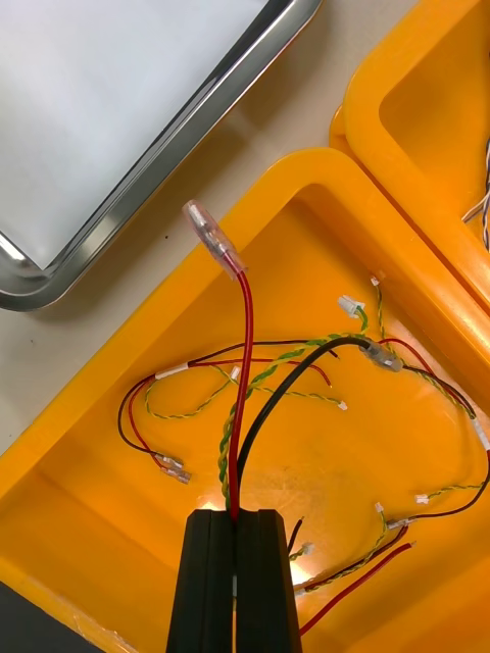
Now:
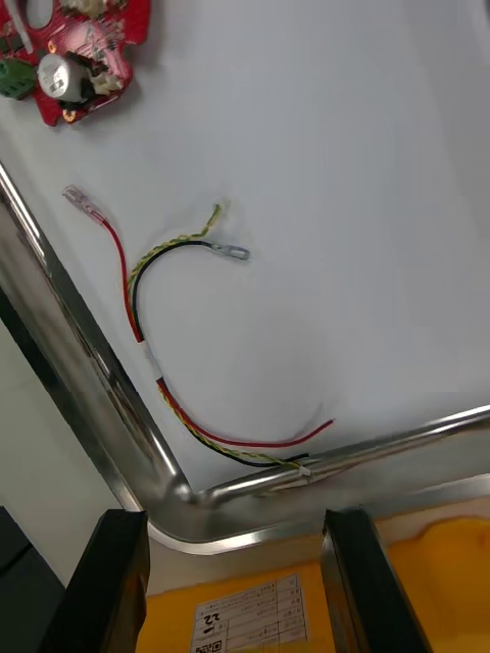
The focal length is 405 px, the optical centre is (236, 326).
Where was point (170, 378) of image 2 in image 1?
out of view
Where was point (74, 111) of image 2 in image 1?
out of view
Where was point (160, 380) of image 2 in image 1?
out of view
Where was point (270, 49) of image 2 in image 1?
out of view
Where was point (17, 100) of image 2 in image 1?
out of view
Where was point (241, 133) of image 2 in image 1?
out of view
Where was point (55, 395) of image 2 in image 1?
out of view
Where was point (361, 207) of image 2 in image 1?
out of view
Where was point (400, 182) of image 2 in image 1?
out of view
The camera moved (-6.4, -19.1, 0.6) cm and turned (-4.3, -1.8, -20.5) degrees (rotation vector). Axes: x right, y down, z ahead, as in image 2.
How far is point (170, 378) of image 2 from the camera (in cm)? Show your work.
In image 1: out of view, so can't triangulate
Depth by eye: about 22.0 cm
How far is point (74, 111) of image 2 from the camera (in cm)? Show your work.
In image 1: out of view, so can't triangulate
Depth by eye: about 17.4 cm
